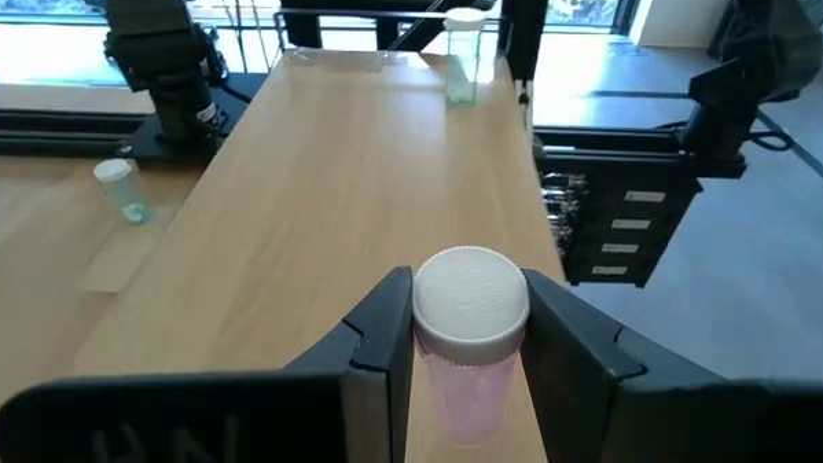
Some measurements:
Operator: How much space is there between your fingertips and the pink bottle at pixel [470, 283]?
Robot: The pink bottle at pixel [470, 283] is 0.7 centimeters away.
